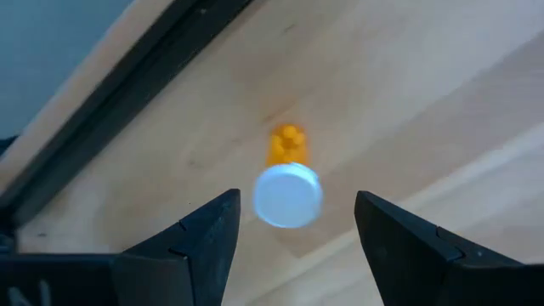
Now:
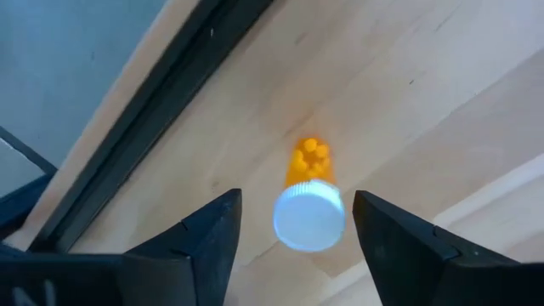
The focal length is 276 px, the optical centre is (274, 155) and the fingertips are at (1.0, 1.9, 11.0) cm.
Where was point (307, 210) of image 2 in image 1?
[287, 191]
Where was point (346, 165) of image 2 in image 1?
[322, 151]
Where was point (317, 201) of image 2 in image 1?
[297, 183]
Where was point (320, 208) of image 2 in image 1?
[299, 189]
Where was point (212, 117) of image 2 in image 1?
[190, 100]
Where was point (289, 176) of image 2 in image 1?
[268, 158]
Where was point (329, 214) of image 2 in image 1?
[307, 195]
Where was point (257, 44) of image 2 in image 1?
[243, 33]
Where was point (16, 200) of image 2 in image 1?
out of view
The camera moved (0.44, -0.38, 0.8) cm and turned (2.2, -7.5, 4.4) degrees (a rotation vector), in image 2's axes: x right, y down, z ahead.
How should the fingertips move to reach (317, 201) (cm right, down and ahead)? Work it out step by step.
Match in image 1: (297, 183)
Lens distortion: too large to triangulate
Depth by eye ≈ 9.8 cm
Right of the camera = (x - centre x) · depth / focal length = (317 - 274) · 9.8 / 276 = 1.5 cm
Down from the camera = (y - centre y) · depth / focal length = (201 - 155) · 9.8 / 276 = 1.6 cm
Offset = (right, down, depth) - fingertips = (1.5, 1.6, 9.8) - (1.0, 1.9, 11.0) = (0.5, -0.3, -1.2) cm
Between the fingers? yes
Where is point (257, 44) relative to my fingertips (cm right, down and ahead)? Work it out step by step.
Match in image 1: (243, 33)
Lens distortion: small, but the point shifts too little to triangulate reliably
Depth by eye ≈ 14.4 cm
Right of the camera = (x - centre x) · depth / focal length = (257 - 274) · 14.4 / 276 = -0.9 cm
Down from the camera = (y - centre y) · depth / focal length = (44 - 155) · 14.4 / 276 = -5.8 cm
Offset = (right, down, depth) - fingertips = (-0.9, -5.8, 14.4) - (1.0, 1.9, 11.0) = (-1.9, -7.7, 3.4) cm
Between the fingers? no
